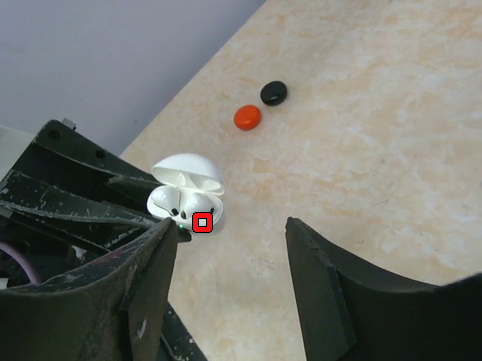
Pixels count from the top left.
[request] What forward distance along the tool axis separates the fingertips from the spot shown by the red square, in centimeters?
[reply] 0.9
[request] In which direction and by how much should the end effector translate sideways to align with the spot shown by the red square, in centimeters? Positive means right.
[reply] -1.8
